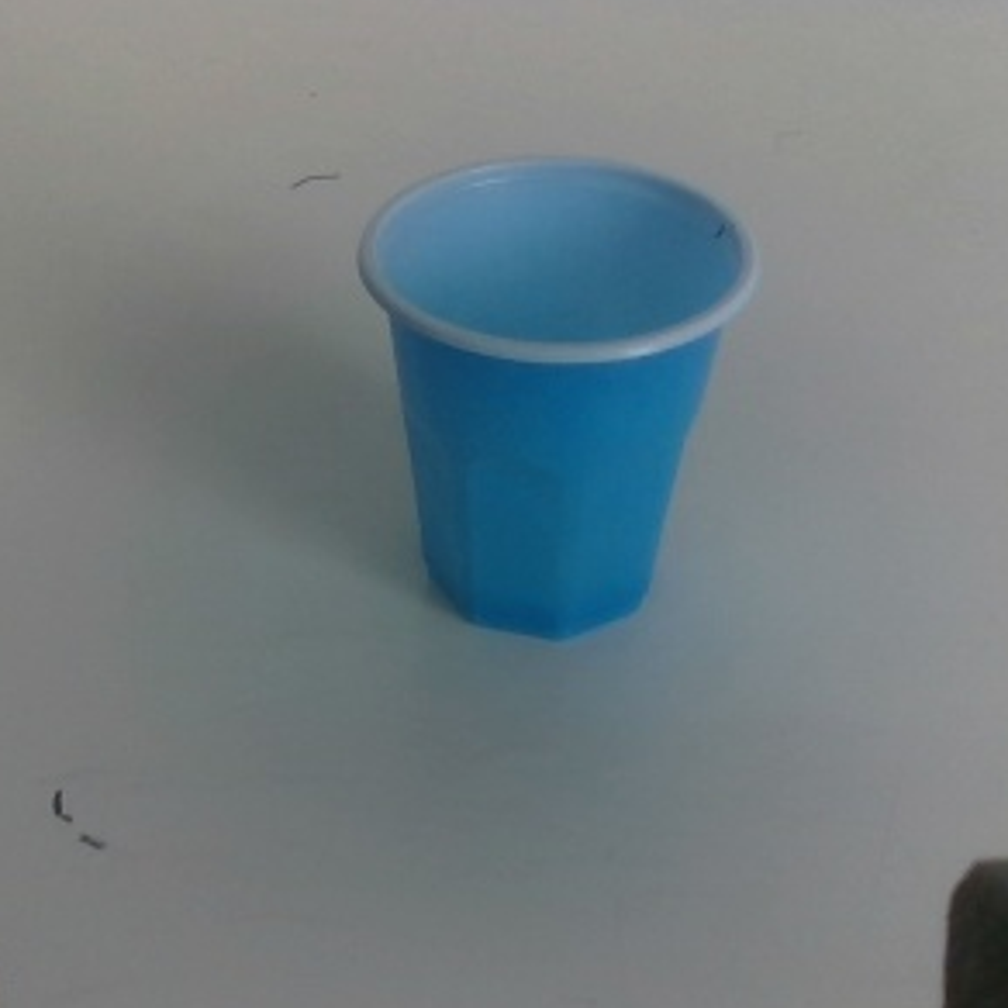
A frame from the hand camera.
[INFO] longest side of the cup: 0.091 m
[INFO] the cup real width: 0.058 m
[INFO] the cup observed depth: 0.269 m
